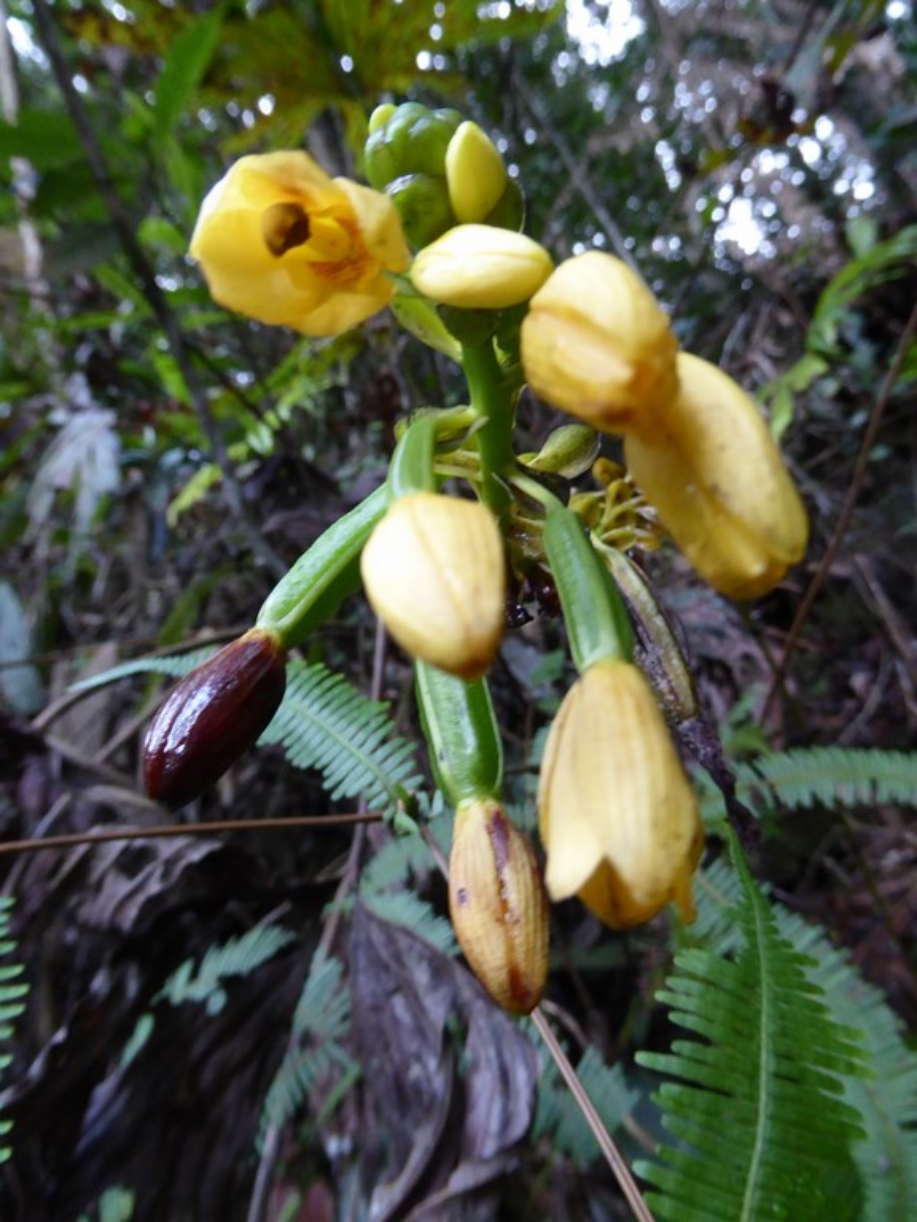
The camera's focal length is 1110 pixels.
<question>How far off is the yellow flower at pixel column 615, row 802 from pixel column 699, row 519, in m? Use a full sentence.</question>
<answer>In the real scene, pixel column 699, row 519 and the yellow flower at pixel column 615, row 802 are separated by 0.029 metres, point to point.</answer>
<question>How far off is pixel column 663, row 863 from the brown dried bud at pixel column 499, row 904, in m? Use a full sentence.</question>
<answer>In the real scene, the brown dried bud at pixel column 499, row 904 and pixel column 663, row 863 are separated by 0.022 metres, point to point.</answer>
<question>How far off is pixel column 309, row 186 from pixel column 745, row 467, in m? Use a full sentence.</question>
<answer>In the real scene, pixel column 745, row 467 and pixel column 309, row 186 are separated by 0.056 metres, point to point.</answer>
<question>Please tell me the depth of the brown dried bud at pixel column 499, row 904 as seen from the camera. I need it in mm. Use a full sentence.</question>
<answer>Relative to the camera, the brown dried bud at pixel column 499, row 904 sits at a depth of 120 millimetres.</answer>
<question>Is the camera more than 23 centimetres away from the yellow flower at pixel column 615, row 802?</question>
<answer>no</answer>
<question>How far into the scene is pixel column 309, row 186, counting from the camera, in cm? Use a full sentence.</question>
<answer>From the viewpoint of this photo, pixel column 309, row 186 is 12.0 centimetres away.</answer>
